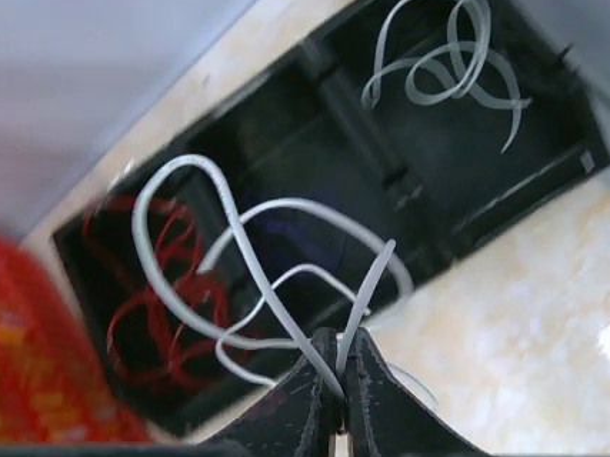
How far off is the point at (83, 20) from whoever took this picture, in millimetres? Roughly is fine. Just the number. -> 459
Distance, the point at (170, 154) to the point at (83, 20), in millimetres? Roughly is fine. Just the number. -> 141
How much deeper does the point at (262, 26) sit in the image than the point at (325, 294), in millimetres? Roughly is fine. Just the number. -> 91
Say the depth of the point at (170, 154). Use millimetres. Roughly is fine. Just the number. -> 411
What's the camera's distance to the point at (45, 212), in millimetres? Roughly is fine. Just the number. -> 566
Quick one: depth of the point at (83, 234), in millimetres? Roughly is fine. Just the number. -> 435
